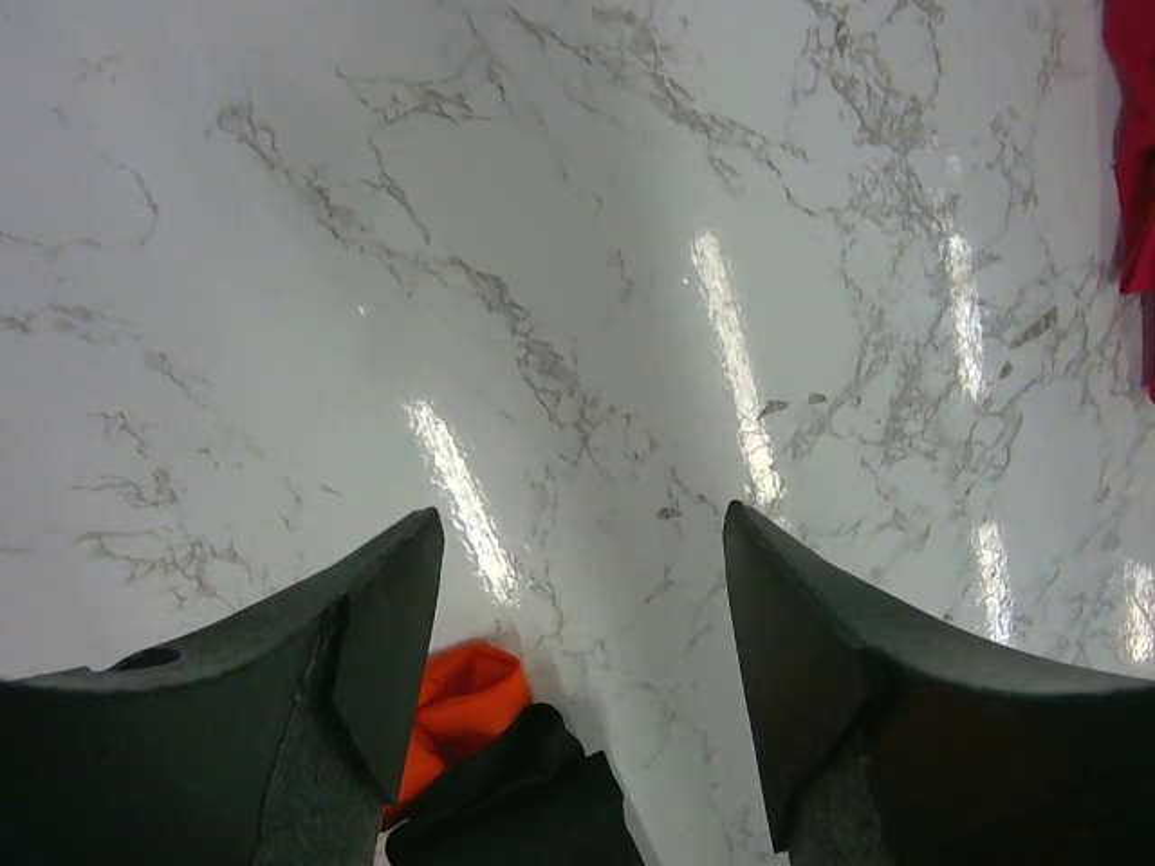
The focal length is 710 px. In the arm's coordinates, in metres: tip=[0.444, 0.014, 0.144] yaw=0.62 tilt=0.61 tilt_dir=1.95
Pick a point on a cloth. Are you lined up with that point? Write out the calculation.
Cloth: at (527, 801)
Where the gripper would land, going straight down: (527, 389)
Error right in the image ≈ -0.009 m
Error up in the image ≈ -0.163 m
Image right, in the arm's axes = (cos(yaw), sin(yaw)) = (cos(0.62), sin(0.62)) = (0.814, 0.581)
Image up, in the arm's axes = (-sin(yaw), cos(yaw)) = (-0.581, 0.814)
Move = error right × image right + error up × image up = -0.009 × (0.814, 0.581) + (-0.163) × (-0.581, 0.814) = (0.087, -0.138) m
Goal = tip + move = (0.444, 0.014) + (0.087, -0.138) = (0.531, -0.124) m
Length of the move = √(0.087² + (-0.138)²) = 0.163 m
Lined up (within 0.02 m)? 0.163 ≥ 0.02, so no
